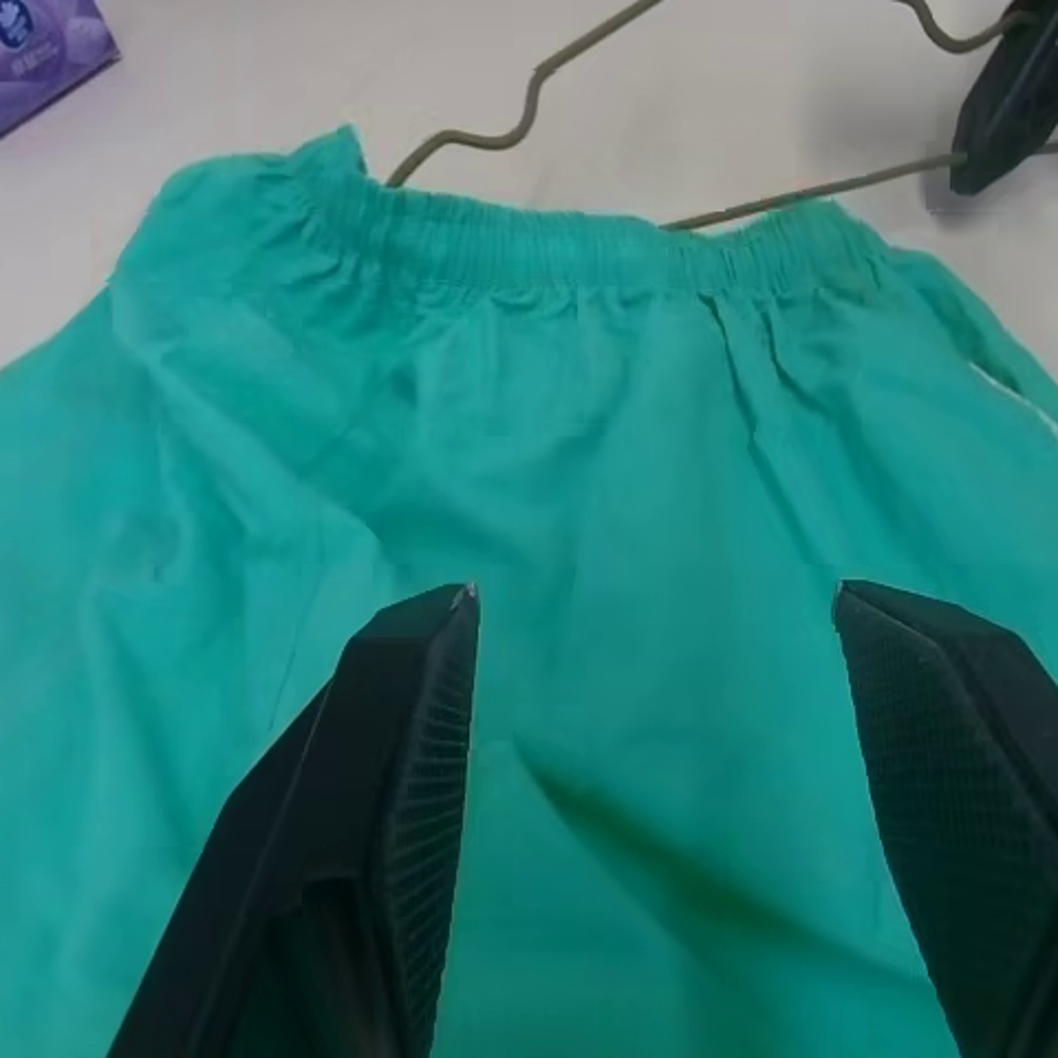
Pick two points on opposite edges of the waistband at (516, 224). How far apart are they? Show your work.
Actual span ≈ 16.9 cm
Edge pixels: (307, 192), (871, 279)
Span in the image = √((871 − 307)² + (279 − 192)²) = 571 px
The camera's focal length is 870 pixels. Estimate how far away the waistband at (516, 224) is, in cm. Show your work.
Depth = focal length × actual span ÷ span in the image = 870 × 16.9 ÷ 571 = 25.7 cm
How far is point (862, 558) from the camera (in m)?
0.208
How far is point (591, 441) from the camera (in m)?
0.221
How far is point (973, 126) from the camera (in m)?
0.308
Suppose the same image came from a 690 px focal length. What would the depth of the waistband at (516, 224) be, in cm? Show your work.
Depth = focal length × actual span ÷ span in the image = 690 × 16.9 ÷ 571 = 20.4 cm
